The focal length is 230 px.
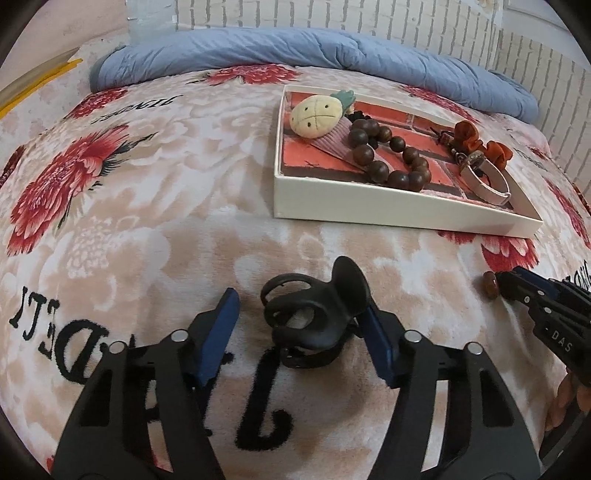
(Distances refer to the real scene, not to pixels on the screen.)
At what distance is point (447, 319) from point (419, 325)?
0.084ft

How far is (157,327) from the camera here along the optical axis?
0.338 feet

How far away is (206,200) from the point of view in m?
0.16

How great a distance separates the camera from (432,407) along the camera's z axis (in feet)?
0.13

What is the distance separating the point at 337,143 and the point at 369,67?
0.62 m

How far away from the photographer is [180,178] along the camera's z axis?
0.18 meters

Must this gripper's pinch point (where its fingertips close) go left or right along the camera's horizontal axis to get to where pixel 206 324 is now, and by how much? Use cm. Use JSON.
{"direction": "left", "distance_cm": 3.5}

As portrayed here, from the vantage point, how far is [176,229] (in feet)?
0.48

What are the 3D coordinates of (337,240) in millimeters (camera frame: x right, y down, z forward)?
(29, 4, 153)

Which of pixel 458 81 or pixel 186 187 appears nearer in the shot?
pixel 186 187

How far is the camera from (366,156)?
0.18m

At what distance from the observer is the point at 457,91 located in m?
0.56

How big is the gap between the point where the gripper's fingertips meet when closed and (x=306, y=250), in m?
0.03

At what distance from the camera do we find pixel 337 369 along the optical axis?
0.331 ft

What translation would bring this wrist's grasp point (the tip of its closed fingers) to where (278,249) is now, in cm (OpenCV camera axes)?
(-1.1, -2.6, 1.4)

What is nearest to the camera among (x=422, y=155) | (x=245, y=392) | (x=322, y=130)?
(x=245, y=392)

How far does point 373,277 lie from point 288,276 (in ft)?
0.20

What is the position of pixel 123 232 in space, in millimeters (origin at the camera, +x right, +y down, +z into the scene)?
(-132, -2, 139)

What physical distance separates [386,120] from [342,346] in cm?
33.1

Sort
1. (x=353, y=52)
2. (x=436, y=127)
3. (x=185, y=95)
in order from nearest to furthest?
(x=436, y=127) < (x=185, y=95) < (x=353, y=52)

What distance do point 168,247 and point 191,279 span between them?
31mm

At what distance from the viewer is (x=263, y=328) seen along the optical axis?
0.11m

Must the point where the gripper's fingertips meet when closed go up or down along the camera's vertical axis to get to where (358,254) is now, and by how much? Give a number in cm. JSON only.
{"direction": "up", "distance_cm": 2.2}

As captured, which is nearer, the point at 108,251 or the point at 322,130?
the point at 108,251

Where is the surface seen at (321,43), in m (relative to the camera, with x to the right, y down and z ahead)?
(0.080, -0.596, 0.519)

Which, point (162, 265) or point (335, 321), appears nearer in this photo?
point (335, 321)

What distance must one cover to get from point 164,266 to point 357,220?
5.26 inches
